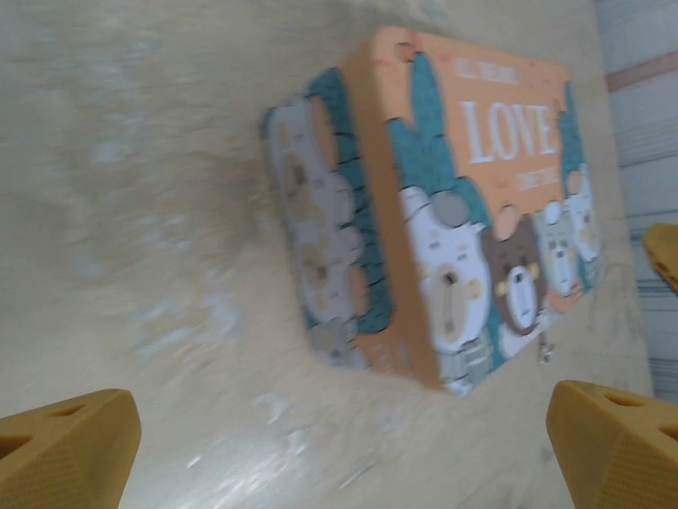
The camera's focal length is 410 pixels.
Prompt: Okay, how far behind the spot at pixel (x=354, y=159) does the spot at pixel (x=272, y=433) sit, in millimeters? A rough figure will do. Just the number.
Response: 28

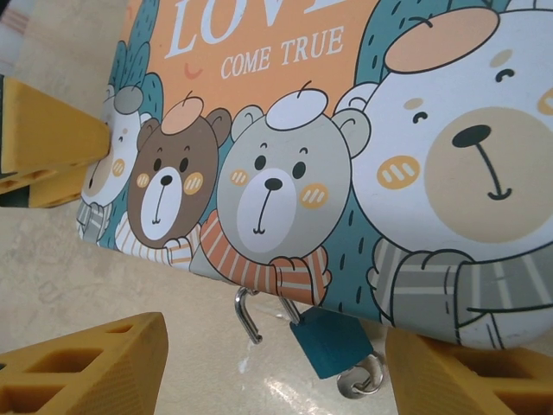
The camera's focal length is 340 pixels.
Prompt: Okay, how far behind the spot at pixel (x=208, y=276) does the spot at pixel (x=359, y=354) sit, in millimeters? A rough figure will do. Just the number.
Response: 26

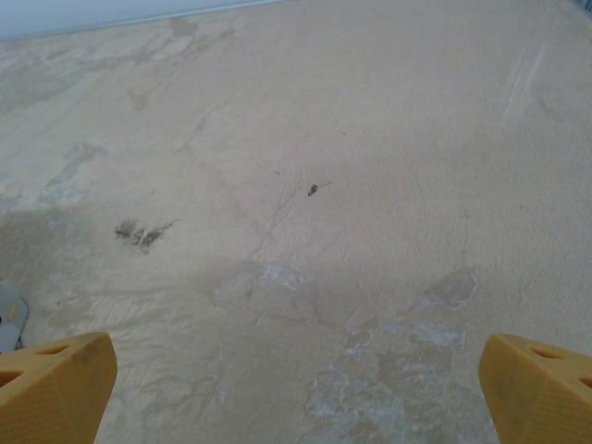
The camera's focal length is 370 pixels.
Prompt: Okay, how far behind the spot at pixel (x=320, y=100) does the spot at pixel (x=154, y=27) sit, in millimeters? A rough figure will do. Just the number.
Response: 103

